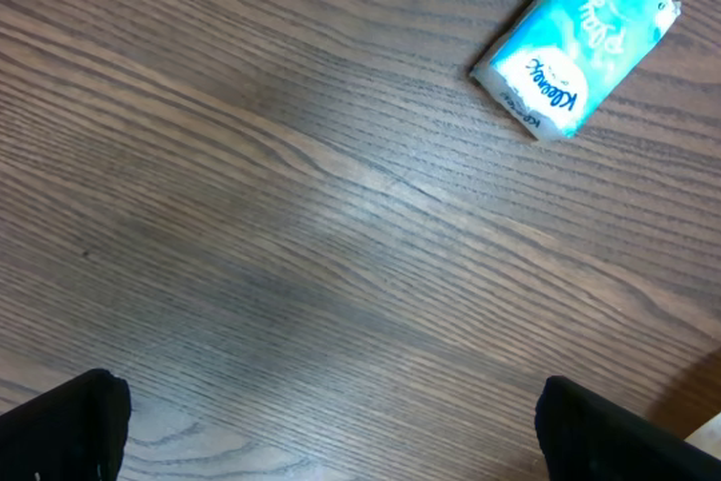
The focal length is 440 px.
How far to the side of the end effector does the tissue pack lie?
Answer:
Right: 10.3 centimetres
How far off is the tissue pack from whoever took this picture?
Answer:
18.7 centimetres
